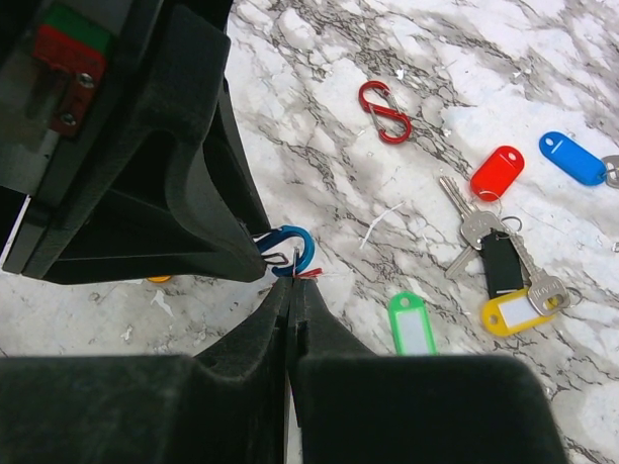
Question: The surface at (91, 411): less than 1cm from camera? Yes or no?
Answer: No

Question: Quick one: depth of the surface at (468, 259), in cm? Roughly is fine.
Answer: 25cm

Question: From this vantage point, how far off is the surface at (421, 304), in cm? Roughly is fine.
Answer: 24cm

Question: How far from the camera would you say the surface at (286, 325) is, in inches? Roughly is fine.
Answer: 4in

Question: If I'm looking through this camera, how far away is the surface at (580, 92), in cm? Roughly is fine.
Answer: 29cm

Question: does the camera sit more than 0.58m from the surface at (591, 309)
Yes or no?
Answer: No

